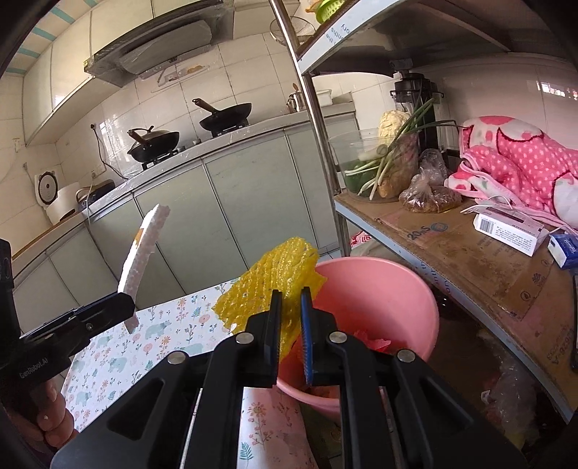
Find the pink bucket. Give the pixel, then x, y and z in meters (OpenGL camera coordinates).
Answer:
(390, 289), at (0.150, -0.076, -0.302)

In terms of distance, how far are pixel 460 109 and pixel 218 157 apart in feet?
3.082

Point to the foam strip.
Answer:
(144, 252)

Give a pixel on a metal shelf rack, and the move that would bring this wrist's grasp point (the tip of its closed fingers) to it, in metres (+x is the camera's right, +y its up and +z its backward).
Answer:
(404,255), offset (0.191, 0.008, -0.208)

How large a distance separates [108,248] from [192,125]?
955mm

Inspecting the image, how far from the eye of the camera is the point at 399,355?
6.6cm

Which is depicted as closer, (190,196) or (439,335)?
(439,335)

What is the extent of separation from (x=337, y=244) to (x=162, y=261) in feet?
3.150

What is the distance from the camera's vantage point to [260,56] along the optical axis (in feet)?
3.846

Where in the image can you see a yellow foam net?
[274,285]

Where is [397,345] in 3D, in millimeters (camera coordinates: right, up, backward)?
(182, -181, -312)

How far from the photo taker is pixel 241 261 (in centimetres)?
113.9

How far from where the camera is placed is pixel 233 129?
3.619ft

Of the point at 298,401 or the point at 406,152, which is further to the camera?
the point at 406,152

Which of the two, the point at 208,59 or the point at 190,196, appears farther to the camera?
the point at 208,59

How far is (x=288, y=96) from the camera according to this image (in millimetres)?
1339

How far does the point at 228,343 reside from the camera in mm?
74

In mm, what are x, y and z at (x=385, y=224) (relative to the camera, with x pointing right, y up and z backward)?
(177, 26, -388)

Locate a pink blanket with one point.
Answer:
(517,162)

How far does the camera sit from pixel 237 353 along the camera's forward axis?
69 millimetres

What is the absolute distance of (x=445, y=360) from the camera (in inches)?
16.06

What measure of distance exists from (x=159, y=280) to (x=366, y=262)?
3.726 ft
